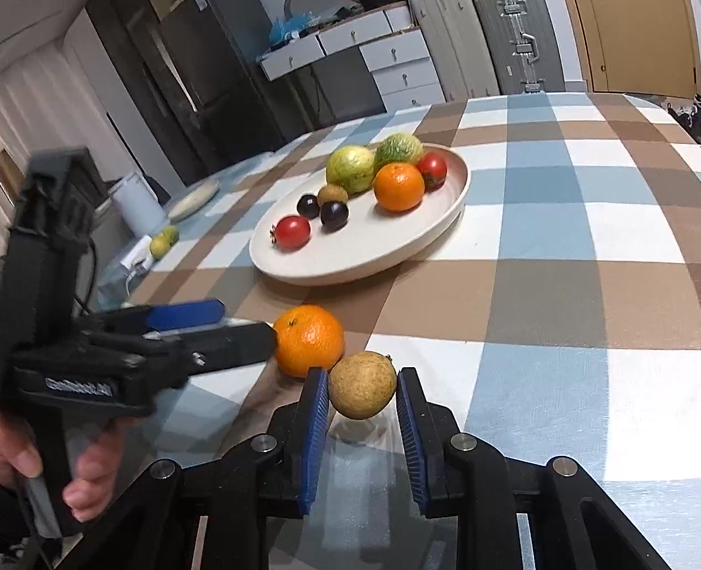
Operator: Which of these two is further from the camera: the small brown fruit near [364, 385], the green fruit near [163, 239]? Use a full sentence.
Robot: Of the two, the small brown fruit near [364, 385] and the green fruit near [163, 239], the farther is the green fruit.
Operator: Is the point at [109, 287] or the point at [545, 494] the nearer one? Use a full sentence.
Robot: Between the point at [109, 287] and the point at [545, 494], the one more in the foreground is the point at [545, 494].
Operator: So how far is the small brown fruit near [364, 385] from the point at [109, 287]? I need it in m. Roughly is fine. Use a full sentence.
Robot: The straight-line distance between the small brown fruit near [364, 385] and the point at [109, 287] is 1.15 m.
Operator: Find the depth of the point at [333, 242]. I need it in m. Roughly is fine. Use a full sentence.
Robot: In camera coordinates, the point at [333, 242] has a depth of 0.29 m.
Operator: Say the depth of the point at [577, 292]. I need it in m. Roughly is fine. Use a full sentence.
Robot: The point at [577, 292] is at a depth of 0.16 m.
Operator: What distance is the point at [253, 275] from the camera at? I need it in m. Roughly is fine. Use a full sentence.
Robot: Along the camera's viewing axis, the point at [253, 275] is 0.31 m out.
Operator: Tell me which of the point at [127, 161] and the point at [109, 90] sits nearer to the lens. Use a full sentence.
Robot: Between the point at [127, 161] and the point at [109, 90], the lens is nearest to the point at [109, 90].
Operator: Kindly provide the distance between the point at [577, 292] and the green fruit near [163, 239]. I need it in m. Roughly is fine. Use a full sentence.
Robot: Measured in 3D, the distance from the point at [577, 292] to the green fruit near [163, 239] is 0.86 m.
